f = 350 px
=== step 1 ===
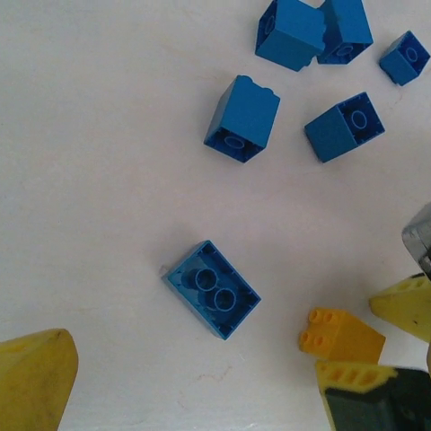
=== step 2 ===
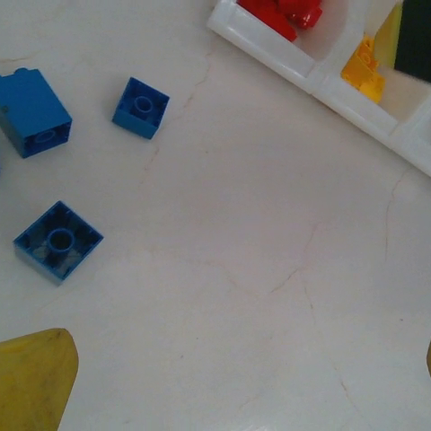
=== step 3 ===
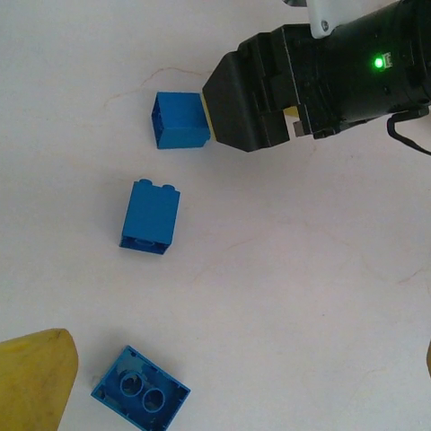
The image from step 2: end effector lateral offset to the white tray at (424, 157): right 207 millimetres
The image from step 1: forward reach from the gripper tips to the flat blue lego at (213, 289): 93 millimetres
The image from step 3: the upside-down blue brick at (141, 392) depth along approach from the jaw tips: 71 millimetres
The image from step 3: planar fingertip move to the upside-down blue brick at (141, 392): left 64 millimetres and down 112 millimetres
